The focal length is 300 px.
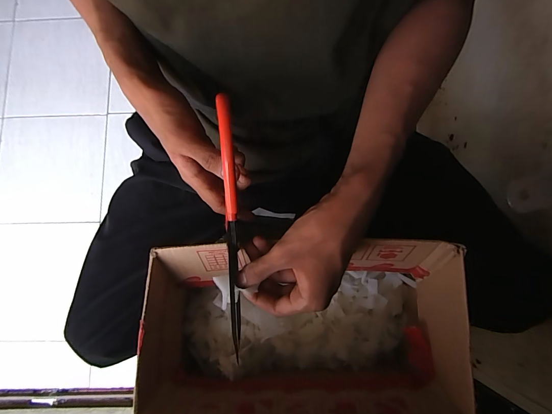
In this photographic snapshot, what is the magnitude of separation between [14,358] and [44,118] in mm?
824

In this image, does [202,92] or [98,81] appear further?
[98,81]

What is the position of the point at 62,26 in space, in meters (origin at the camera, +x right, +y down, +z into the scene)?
(-0.825, -0.693, 1.200)

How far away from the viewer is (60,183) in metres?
1.067

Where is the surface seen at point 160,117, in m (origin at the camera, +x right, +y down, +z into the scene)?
(-0.097, -0.074, 0.258)

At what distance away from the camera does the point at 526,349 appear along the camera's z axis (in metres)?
0.428

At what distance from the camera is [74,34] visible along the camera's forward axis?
1.191 meters

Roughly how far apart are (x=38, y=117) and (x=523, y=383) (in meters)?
1.513

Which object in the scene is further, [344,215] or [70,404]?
[70,404]

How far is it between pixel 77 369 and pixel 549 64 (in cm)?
135.4

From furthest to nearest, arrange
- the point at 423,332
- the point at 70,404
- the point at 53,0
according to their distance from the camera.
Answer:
the point at 53,0 → the point at 70,404 → the point at 423,332

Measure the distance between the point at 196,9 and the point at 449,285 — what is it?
333 millimetres

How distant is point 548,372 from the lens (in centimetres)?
39.1

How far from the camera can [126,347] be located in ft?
1.371

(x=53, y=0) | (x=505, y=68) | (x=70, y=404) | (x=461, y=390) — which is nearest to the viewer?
(x=461, y=390)

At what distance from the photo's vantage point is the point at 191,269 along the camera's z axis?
324 mm

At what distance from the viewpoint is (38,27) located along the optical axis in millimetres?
1212

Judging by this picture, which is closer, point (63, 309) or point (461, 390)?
point (461, 390)

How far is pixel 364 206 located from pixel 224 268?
0.174 m

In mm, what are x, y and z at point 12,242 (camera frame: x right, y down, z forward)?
(-942, 128, 1073)

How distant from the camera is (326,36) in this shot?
0.231 m

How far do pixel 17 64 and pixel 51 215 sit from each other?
2.077 feet

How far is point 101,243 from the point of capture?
47.2 cm
